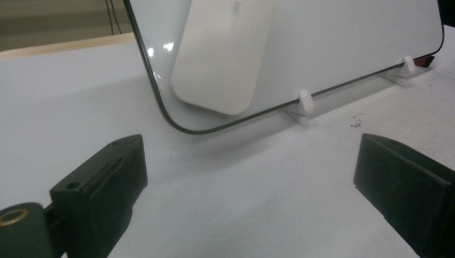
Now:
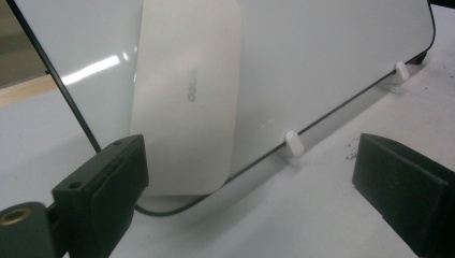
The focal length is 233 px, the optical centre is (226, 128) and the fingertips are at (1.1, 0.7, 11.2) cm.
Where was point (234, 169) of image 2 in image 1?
[252, 108]
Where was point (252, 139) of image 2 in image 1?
[272, 88]
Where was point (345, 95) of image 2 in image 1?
[355, 73]
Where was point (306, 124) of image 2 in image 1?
[319, 88]
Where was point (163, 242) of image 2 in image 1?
[182, 163]
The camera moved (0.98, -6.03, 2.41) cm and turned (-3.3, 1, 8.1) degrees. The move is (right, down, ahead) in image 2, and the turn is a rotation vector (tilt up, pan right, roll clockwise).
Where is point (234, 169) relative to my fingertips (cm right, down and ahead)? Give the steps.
In image 1: (252, 108)
Lens distortion: small
Corrected for the turn = (252, 108) rotated by (3.3, -1, -8.1) degrees = (244, 91)
Parallax in y = 91 - 169 = -78 px
Pixels from centre = 91 - 128 = -37 px
Depth = (focal length * move down - pixels from centre * move ahead) / parallax = (233 * (-6.03) - (-37) * 2.41) / (-78) = (-1404.99 - (-89.17)) / (-78) = -1315.82 / (-78) = 16.9 cm
Right of the camera = (x - centre x) * depth / focal length = (234 - 226) * 16.9 / 233 = 0.6 cm
Down from the camera = (y - centre y) * depth / focal length = (169 - 128) * 16.9 / 233 = 3.0 cm
From the fingertips = (right, down, depth) - fingertips = (0.6, 3.0, 16.9) - (1.1, 0.7, 11.2) = (-0.5, 2.3, 5.7) cm
Between the fingers? no
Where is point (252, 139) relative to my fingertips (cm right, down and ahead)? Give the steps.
In image 1: (272, 88)
Lens distortion: small
Corrected for the turn = (272, 88) rotated by (3.3, -1, -8.1) degrees = (261, 68)
Parallax in y = 68 - 139 = -71 px
Pixels from centre = 68 - 128 = -60 px
Depth = (focal length * move down - pixels from centre * move ahead) / parallax = (233 * (-6.03) - (-60) * 2.41) / (-71) = (-1404.99 - (-144.6)) / (-71) = -1260.39 / (-71) = 17.8 cm
Right of the camera = (x - centre x) * depth / focal length = (252 - 226) * 17.8 / 233 = 2.0 cm
Down from the camera = (y - centre y) * depth / focal length = (139 - 128) * 17.8 / 233 = 0.8 cm
From the fingertips = (right, down, depth) - fingertips = (2.0, 0.8, 17.8) - (1.1, 0.7, 11.2) = (0.9, 0.1, 6.6) cm
Between the fingers? no
